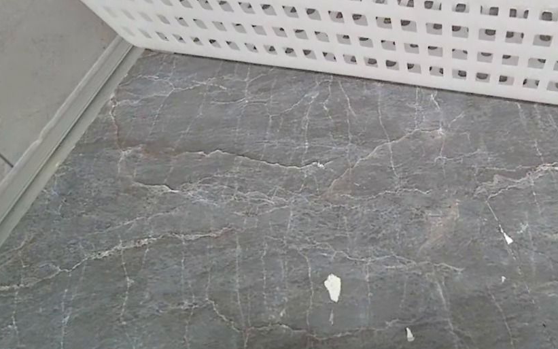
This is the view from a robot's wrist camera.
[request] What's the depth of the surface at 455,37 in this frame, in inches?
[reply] 7.0 in
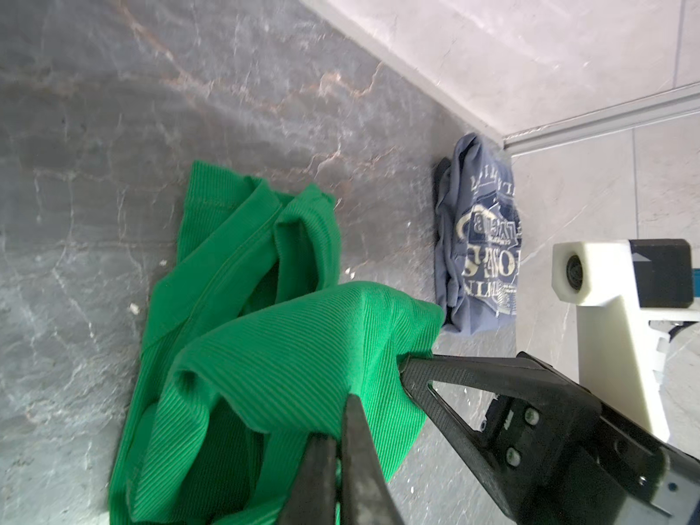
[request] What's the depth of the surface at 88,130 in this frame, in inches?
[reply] 5.7 in
